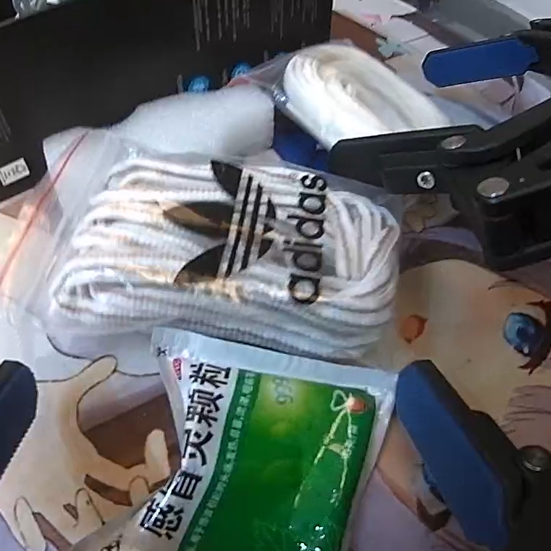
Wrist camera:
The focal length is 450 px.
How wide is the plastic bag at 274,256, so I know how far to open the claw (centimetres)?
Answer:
5.0 cm
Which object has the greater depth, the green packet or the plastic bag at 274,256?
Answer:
The plastic bag
